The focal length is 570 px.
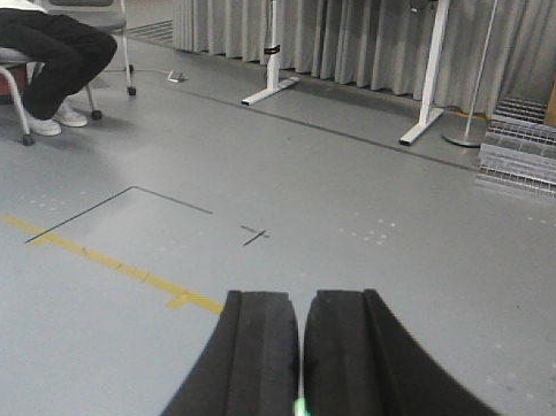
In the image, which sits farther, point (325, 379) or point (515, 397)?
point (515, 397)

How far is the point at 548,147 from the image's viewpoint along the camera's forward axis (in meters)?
2.709

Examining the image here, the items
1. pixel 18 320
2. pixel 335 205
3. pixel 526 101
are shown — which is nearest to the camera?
pixel 18 320

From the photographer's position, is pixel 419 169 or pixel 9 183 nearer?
pixel 9 183

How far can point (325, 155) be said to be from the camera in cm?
282.2

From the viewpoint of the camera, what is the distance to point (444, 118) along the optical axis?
3.378m

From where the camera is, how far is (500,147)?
271.0 cm

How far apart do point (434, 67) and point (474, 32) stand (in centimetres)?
50.0

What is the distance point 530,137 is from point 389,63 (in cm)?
113.6

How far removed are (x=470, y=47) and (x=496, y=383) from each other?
2.354m

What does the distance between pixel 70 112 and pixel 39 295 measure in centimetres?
143.3

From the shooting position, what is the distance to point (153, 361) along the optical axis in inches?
61.81

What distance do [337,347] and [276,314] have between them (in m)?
0.014

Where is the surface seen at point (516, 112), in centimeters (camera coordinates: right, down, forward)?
(126.5, -51.1, 296.5)

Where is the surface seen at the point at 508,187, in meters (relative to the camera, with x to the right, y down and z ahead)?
(1.071, -0.094, 2.614)

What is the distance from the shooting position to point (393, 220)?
229.7cm

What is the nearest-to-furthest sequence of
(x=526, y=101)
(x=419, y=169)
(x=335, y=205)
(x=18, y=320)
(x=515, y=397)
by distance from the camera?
1. (x=515, y=397)
2. (x=18, y=320)
3. (x=335, y=205)
4. (x=419, y=169)
5. (x=526, y=101)

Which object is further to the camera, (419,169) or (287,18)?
(287,18)

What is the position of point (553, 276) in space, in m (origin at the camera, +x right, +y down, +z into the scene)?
(0.981, 0.244, 2.017)

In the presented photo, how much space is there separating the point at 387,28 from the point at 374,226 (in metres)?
1.766

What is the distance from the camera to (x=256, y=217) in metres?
2.257

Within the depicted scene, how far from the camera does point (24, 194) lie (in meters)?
2.331

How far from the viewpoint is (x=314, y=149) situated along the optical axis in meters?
2.886
